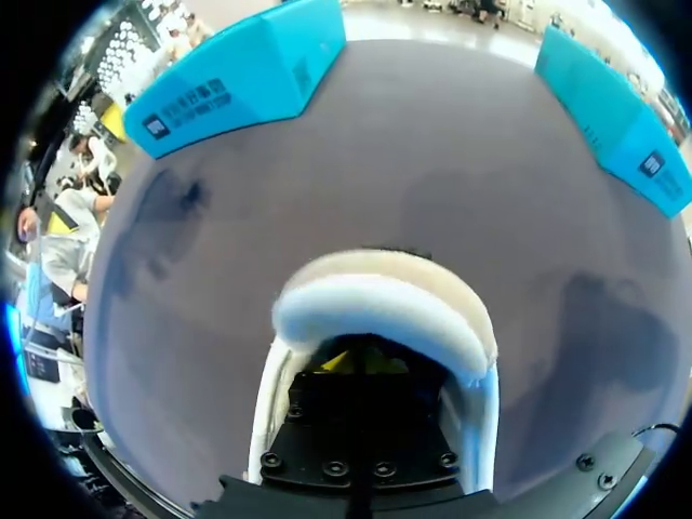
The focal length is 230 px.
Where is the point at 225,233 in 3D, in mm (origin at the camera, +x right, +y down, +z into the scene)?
(-129, -31, 187)

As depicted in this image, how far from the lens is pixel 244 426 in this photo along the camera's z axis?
0.439ft

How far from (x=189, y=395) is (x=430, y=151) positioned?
326 millimetres

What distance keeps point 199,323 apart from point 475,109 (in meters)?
0.370

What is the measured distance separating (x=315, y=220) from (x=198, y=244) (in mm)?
131

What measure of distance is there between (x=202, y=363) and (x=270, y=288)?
102mm

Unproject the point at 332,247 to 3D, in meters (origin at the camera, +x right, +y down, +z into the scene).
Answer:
(-0.021, -0.014, 0.167)

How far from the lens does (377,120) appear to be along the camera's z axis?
0.668 feet

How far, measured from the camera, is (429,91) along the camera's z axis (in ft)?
0.704

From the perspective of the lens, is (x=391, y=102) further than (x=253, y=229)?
Yes

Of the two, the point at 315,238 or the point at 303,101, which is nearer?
the point at 315,238

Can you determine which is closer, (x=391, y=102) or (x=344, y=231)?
(x=344, y=231)

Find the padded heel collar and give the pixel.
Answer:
(378, 304)

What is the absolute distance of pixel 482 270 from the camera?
147mm

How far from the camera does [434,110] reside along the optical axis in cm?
20.1

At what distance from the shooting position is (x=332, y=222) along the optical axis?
17.3 cm

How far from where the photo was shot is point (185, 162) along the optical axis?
9.57 inches

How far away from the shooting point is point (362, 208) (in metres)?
0.173
